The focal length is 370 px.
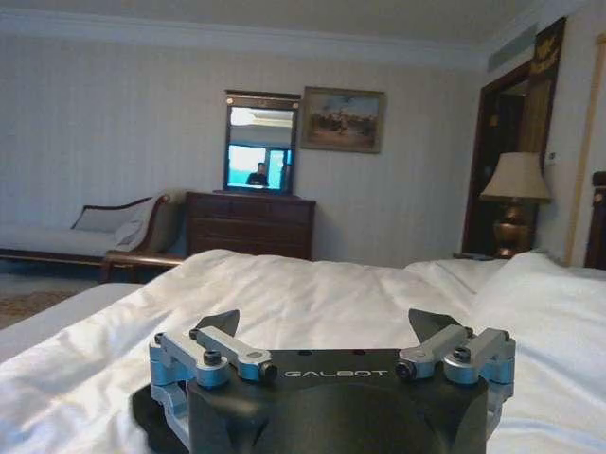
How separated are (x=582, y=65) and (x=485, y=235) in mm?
1575

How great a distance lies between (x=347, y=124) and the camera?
360.7 cm

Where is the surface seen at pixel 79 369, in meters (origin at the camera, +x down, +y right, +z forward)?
(0.245, -0.399, 0.657)

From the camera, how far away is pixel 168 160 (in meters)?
3.63

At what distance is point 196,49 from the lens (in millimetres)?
3522

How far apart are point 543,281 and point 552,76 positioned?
2.56 meters

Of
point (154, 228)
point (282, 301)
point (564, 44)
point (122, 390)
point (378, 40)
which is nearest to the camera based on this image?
point (122, 390)

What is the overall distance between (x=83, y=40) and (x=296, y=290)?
365.1 centimetres

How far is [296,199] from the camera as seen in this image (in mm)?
3257

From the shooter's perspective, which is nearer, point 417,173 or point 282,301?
point 282,301

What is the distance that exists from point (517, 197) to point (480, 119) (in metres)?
1.48

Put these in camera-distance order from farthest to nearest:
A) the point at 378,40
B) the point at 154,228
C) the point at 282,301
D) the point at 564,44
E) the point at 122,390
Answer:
the point at 378,40 > the point at 154,228 > the point at 564,44 > the point at 282,301 > the point at 122,390

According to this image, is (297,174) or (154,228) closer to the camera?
(154,228)

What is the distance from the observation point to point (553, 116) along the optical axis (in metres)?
2.46

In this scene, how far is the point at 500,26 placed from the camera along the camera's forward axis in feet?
10.21

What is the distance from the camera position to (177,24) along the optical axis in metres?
3.48

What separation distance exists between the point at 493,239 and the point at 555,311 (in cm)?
318.6

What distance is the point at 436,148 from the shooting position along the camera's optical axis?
3.64 meters

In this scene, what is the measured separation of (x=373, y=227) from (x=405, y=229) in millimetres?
322

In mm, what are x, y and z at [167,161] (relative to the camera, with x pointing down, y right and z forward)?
(-684, -1335, 3632)

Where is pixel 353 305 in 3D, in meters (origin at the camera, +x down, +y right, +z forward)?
(0.230, 0.152, 1.153)

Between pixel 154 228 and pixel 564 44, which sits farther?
pixel 154 228

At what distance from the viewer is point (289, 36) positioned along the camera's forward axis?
351.5 cm
